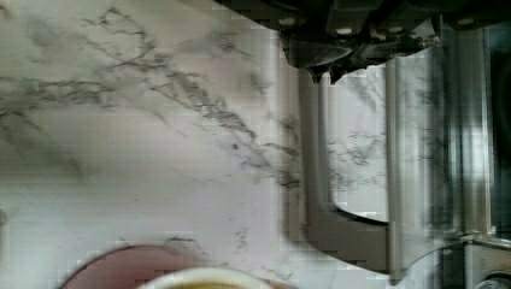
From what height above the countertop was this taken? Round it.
The lens's height over the countertop is 22 centimetres.
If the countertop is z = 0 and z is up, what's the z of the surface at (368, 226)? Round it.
The surface at (368, 226) is 7 centimetres above the countertop.
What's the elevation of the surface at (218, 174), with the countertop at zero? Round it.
Measured up from the countertop, the surface at (218, 174) is at 0 centimetres.
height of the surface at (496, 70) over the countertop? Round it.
The surface at (496, 70) is 4 centimetres above the countertop.
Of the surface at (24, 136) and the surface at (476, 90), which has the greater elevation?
Of the surface at (24, 136) and the surface at (476, 90), the surface at (476, 90) is higher.
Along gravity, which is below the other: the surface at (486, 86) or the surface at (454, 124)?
Of the surface at (486, 86) and the surface at (454, 124), the surface at (454, 124) is lower.
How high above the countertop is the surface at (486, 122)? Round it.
The surface at (486, 122) is 5 centimetres above the countertop.
